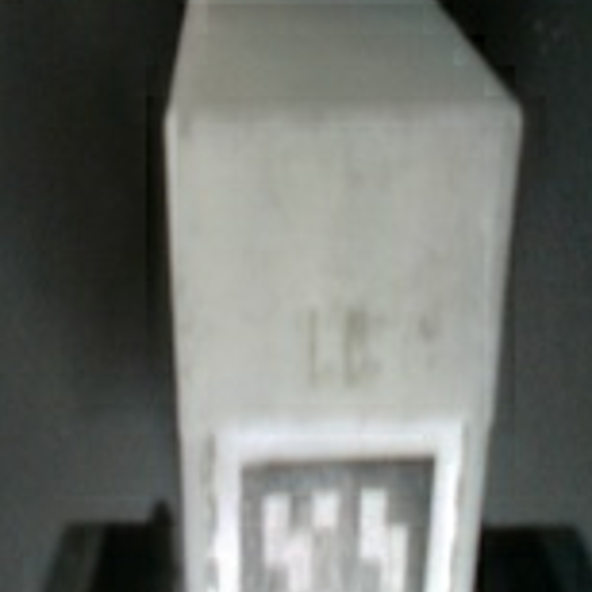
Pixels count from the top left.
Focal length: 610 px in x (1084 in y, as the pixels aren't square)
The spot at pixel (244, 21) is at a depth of 2.6 inches.
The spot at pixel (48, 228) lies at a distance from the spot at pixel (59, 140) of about 0.3 inches.
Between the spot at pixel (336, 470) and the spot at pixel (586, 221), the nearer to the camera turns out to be the spot at pixel (336, 470).
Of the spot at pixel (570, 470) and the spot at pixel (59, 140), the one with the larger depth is the spot at pixel (570, 470).
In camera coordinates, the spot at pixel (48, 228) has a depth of 3.4 inches.
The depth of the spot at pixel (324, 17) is 2.7 inches.
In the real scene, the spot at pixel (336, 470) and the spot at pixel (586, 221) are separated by 2.1 inches, point to point.
